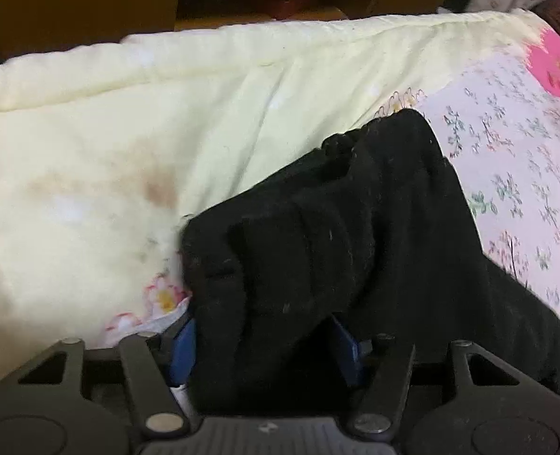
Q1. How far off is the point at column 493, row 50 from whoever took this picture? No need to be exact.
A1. roughly 44 cm

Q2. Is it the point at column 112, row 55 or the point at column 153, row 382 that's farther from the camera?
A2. the point at column 112, row 55

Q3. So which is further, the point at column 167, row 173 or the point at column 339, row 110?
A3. the point at column 339, row 110

